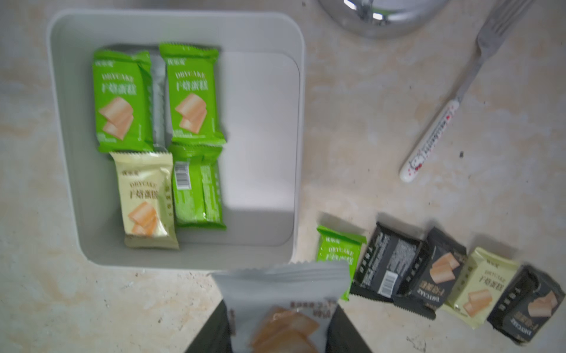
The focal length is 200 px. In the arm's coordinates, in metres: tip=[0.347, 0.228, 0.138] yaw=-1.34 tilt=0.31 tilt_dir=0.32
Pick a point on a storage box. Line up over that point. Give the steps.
Storage box: at (258, 41)
Going straight down, the gripper lands at: (283, 214)
Offset right in the picture ≈ -0.023 m
Offset up in the picture ≈ 0.151 m
Picture right, in the arm's axes = (cos(yaw), sin(yaw)) = (cos(-1.34), sin(-1.34)) = (0.229, -0.973)
Picture up, in the arm's axes = (-sin(yaw), cos(yaw)) = (0.973, 0.229)
Move = offset right · picture right + offset up · picture up = -0.023 · (0.229, -0.973) + 0.151 · (0.973, 0.229) = (0.142, 0.057) m
New position = tip + move = (0.347, 0.228) + (0.142, 0.057) = (0.489, 0.285) m
Distance to move = √(0.142² + 0.057²) = 0.153 m
Lined up to begin with (within 0.02 m)? 0.153 ≥ 0.02, so no
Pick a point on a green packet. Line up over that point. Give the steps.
Green packet: at (121, 71)
Going straight down, the gripper lands at: (283, 214)
Offset right in the picture ≈ -0.139 m
Offset up in the picture ≈ 0.126 m
Picture right, in the arm's axes = (cos(yaw), sin(yaw)) = (cos(-1.34), sin(-1.34)) = (0.229, -0.973)
Picture up, in the arm's axes = (-sin(yaw), cos(yaw)) = (0.973, 0.229)
Move = offset right · picture right + offset up · picture up = -0.139 · (0.229, -0.973) + 0.126 · (0.973, 0.229) = (0.091, 0.164) m
New position = tip + move = (0.347, 0.228) + (0.091, 0.164) = (0.438, 0.392) m
Distance to move = √(0.091² + 0.164²) = 0.188 m
Lined up to begin with (within 0.02 m)? 0.188 ≥ 0.02, so no
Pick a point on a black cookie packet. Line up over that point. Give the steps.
Black cookie packet: at (392, 251)
Going straight down, the gripper lands at: (283, 214)
Offset right in the picture ≈ 0.113 m
Offset up in the picture ≈ -0.033 m
Picture right, in the arm's axes = (cos(yaw), sin(yaw)) = (cos(-1.34), sin(-1.34)) = (0.229, -0.973)
Picture up, in the arm's axes = (-sin(yaw), cos(yaw)) = (0.973, 0.229)
Move = offset right · picture right + offset up · picture up = 0.113 · (0.229, -0.973) + (-0.033) · (0.973, 0.229) = (-0.006, -0.118) m
New position = tip + move = (0.347, 0.228) + (-0.006, -0.118) = (0.341, 0.110) m
Distance to move = √((-0.006)² + (-0.118)²) = 0.118 m
Lined up to begin with (within 0.02 m)? 0.118 ≥ 0.02, so no
